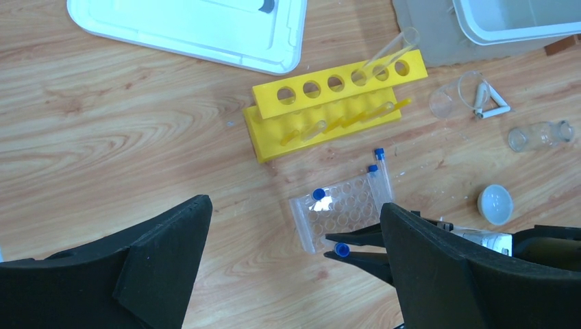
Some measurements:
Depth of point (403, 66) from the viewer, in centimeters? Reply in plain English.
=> Point (403, 66) sits 38.8 centimeters from the camera.
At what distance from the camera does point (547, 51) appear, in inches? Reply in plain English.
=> Point (547, 51) appears at a camera distance of 22.5 inches.
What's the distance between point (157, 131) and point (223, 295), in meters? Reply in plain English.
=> A straight line from point (157, 131) to point (223, 295) would be 0.227 meters long.
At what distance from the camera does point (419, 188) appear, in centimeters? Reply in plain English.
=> Seen from the camera, point (419, 188) lies at a depth of 47.0 centimeters.
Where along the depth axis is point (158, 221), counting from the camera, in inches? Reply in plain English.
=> The camera is separated from point (158, 221) by 4.1 inches.
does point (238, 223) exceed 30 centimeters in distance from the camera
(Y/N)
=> Y
